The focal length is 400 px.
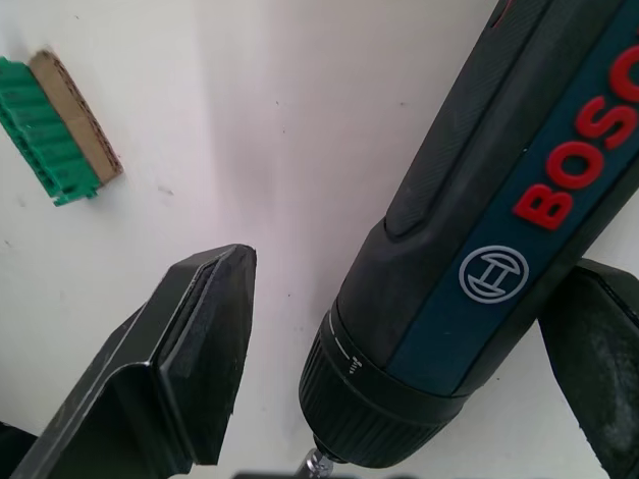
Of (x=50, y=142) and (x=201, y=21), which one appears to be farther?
(x=50, y=142)

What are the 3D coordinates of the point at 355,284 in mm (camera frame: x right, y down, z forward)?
(8, 10, 90)

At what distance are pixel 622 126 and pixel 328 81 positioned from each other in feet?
0.217

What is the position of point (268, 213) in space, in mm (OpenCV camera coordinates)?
(-16, -8, 127)

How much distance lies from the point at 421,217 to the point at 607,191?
0.101 feet

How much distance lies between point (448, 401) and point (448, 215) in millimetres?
43

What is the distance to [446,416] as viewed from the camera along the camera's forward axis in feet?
0.294

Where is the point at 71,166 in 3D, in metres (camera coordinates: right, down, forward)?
(-0.096, -0.028, 0.156)

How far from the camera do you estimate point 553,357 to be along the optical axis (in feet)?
0.279

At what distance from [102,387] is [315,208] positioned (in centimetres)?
7.7

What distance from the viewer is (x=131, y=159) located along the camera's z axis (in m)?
0.144

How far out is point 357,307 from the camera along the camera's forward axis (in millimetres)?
88

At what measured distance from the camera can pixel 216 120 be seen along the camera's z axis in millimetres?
126

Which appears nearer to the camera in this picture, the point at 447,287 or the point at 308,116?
the point at 447,287

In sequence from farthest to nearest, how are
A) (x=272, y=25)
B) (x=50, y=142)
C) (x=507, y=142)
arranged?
(x=50, y=142)
(x=272, y=25)
(x=507, y=142)

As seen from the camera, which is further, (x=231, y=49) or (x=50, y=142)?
(x=50, y=142)

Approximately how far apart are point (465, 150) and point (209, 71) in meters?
0.086

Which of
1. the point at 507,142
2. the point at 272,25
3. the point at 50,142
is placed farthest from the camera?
the point at 50,142

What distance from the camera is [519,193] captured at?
6.6 cm

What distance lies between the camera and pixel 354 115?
0.348ft

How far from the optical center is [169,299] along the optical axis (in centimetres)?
6.8

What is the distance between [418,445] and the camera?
96mm
